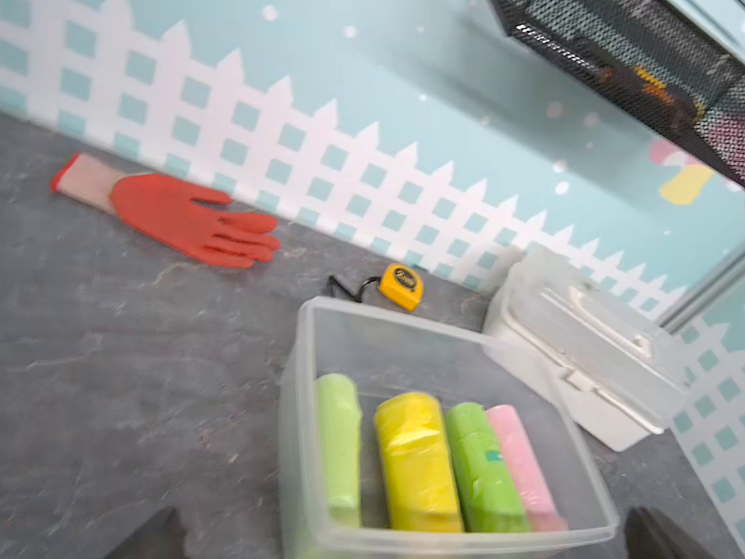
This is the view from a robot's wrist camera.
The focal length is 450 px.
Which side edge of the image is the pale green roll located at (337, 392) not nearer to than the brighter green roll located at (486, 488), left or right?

right

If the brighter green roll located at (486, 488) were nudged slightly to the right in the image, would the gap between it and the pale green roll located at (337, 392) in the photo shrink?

no

